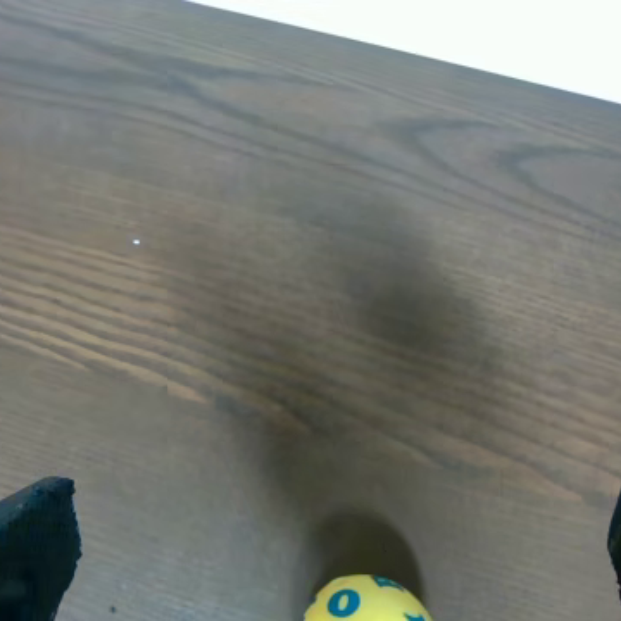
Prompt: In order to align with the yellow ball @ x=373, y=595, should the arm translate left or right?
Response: right

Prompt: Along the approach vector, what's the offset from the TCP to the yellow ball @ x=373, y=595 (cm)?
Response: 9.3 centimetres

